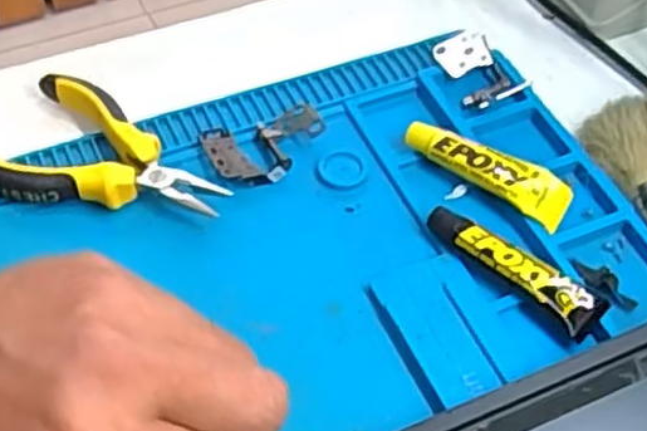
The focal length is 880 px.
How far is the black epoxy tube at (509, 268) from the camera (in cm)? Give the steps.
Endpoints: (436, 206), (594, 323)
True size ≈ 8.8 cm
Apparent size = sqrt((594 - 436)^2 + (323 - 206)^2) = 197 px
Distance from the camera = focal length * true size / apparent size = 880 * 8.8 / 197 = 39.3 cm
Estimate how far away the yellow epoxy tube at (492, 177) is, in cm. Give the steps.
Endpoints: (411, 123), (564, 216)
True size ≈ 8.6 cm
Apparent size = sqrt((564 - 411)^2 + (216 - 123)^2) = 179 px
Distance from the camera = focal length * true size / apparent size = 880 * 8.6 / 179 = 42.3 cm
